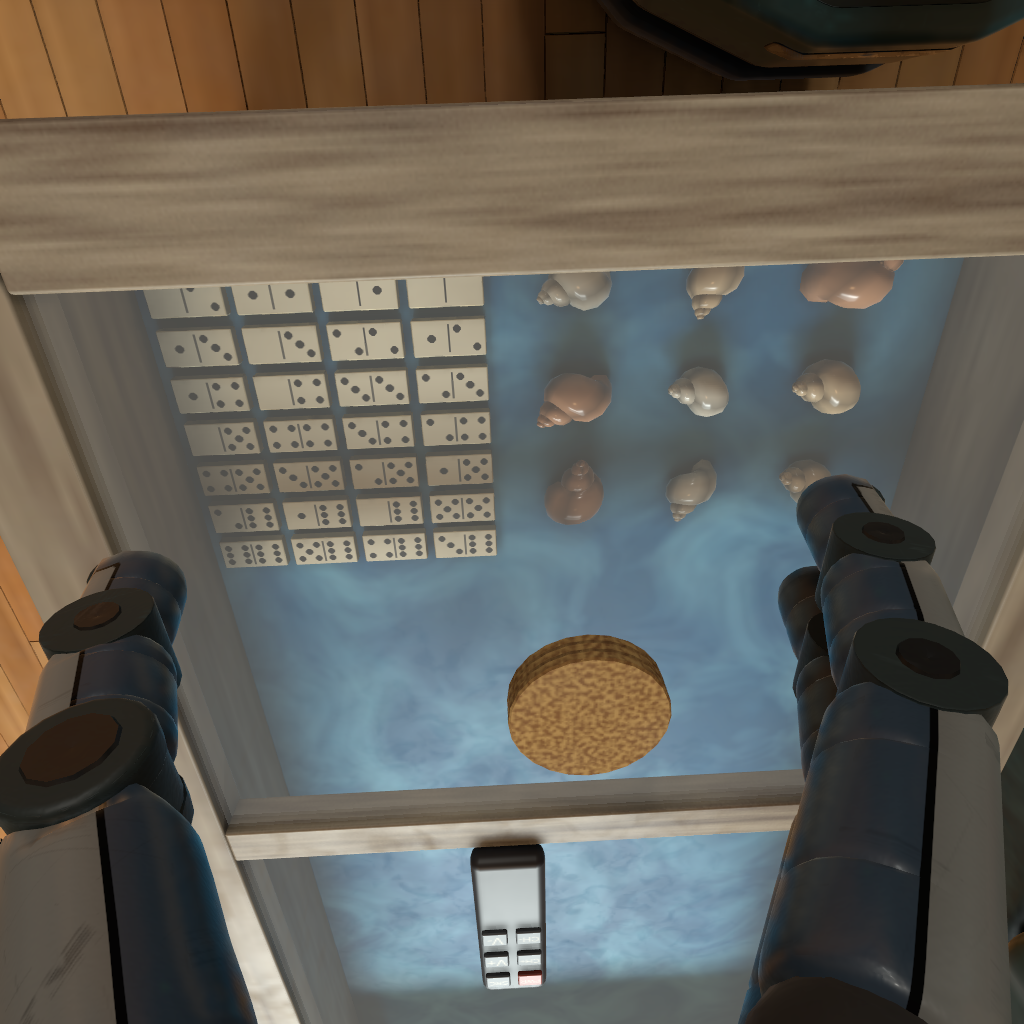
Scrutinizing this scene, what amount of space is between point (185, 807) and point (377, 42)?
691mm

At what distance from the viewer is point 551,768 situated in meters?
0.377

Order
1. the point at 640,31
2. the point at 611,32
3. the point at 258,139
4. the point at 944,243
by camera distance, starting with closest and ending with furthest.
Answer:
the point at 258,139, the point at 944,243, the point at 640,31, the point at 611,32

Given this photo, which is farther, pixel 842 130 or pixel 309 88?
pixel 309 88

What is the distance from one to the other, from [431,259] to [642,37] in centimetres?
45.9

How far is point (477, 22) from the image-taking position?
0.576 metres

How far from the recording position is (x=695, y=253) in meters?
0.255

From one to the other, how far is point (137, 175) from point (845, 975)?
29.6 centimetres

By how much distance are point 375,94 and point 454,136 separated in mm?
462

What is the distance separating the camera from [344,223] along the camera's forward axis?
0.804ft

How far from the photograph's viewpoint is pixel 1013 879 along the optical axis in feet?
2.690

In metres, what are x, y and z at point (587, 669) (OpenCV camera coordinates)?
(0.041, 0.085, 0.340)

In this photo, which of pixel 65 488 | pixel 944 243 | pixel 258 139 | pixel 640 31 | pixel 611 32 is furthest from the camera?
pixel 611 32

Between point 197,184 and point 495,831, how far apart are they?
0.406 meters

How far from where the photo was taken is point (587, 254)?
0.254 meters

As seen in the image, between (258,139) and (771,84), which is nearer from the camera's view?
(258,139)

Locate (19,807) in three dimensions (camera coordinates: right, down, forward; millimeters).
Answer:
(-52, 31, 66)

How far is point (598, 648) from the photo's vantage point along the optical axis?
1.129ft

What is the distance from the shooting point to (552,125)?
0.760ft

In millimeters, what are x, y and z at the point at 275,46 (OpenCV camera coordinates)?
(-218, -429, 579)

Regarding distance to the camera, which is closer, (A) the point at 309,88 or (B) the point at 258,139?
(B) the point at 258,139

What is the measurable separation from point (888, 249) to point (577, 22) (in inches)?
18.87

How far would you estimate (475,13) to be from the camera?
0.572 m
